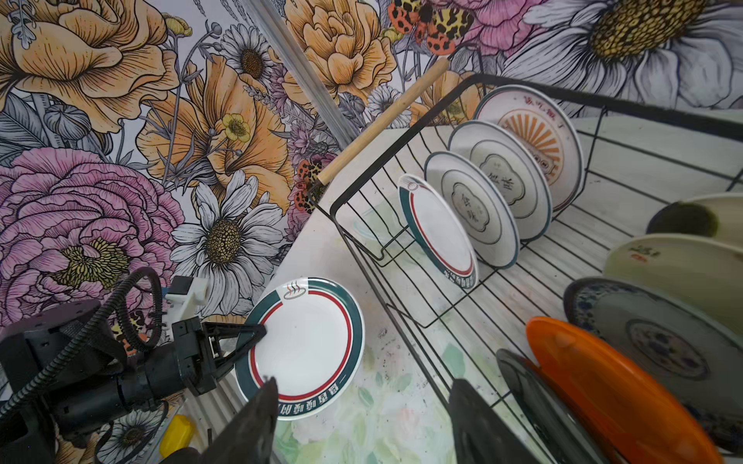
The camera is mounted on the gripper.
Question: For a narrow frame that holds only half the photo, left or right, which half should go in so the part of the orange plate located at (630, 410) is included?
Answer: right

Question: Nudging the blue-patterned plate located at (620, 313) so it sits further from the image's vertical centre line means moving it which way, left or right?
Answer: right

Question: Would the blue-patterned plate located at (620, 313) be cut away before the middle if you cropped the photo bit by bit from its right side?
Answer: yes

